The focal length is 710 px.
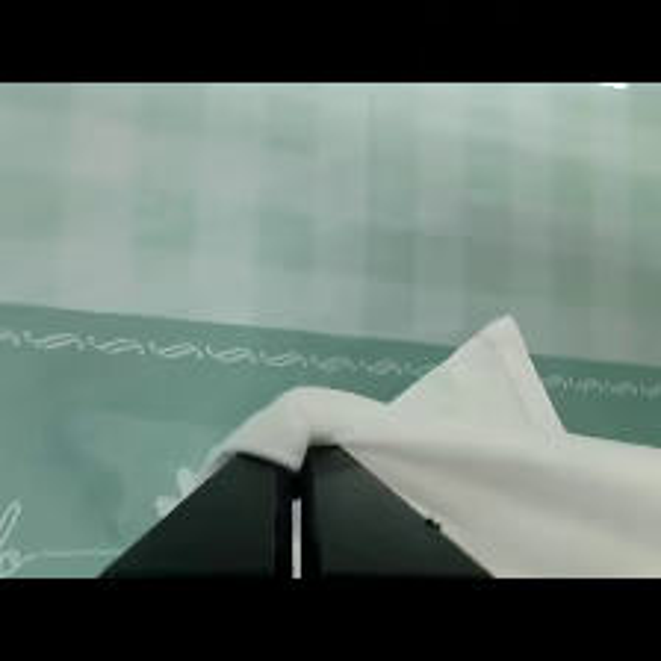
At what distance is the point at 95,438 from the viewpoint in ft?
1.322

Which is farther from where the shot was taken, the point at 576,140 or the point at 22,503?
the point at 576,140

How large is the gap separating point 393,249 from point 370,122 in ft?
0.303

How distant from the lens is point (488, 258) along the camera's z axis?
51.7cm

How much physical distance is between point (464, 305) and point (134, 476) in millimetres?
255

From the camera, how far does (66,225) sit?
418 millimetres

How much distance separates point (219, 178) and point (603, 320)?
1.021 feet

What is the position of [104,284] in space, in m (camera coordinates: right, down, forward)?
(-0.120, -0.034, 0.420)

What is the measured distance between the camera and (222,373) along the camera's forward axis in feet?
1.427

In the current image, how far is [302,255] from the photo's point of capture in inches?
18.37

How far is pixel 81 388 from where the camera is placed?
405mm

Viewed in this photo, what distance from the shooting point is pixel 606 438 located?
53.3cm

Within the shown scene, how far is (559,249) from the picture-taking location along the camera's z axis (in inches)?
21.26

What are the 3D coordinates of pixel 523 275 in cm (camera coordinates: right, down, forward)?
(16.0, -4.9, 52.5)

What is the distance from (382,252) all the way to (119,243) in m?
0.175

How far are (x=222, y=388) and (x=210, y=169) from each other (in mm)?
141

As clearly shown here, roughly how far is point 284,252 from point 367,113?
0.123 m

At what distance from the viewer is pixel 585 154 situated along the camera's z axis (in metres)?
0.562

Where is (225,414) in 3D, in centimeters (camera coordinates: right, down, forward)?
(-5.0, 4.4, 43.1)

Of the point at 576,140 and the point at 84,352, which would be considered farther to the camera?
the point at 576,140
